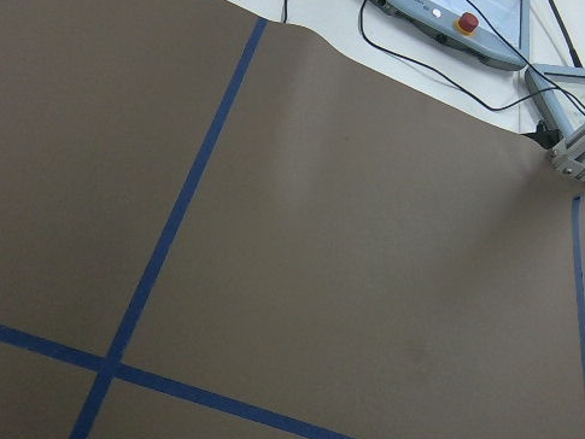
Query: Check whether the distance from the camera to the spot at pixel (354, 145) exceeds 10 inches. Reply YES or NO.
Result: YES
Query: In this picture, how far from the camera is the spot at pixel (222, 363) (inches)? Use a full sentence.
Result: The spot at pixel (222, 363) is at a depth of 15.7 inches.
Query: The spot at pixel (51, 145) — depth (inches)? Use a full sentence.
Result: From where the picture was taken, the spot at pixel (51, 145) is about 17.5 inches away.
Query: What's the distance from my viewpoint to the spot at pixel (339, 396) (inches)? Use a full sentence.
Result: From the lens, the spot at pixel (339, 396) is about 16.2 inches away.
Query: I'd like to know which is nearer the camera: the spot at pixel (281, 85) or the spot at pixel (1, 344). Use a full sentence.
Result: Between the spot at pixel (281, 85) and the spot at pixel (1, 344), the one that comes first in depth is the spot at pixel (1, 344).
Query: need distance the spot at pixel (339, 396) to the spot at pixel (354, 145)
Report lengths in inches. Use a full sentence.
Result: The real-world distance between the spot at pixel (339, 396) and the spot at pixel (354, 145) is approximately 9.8 inches.
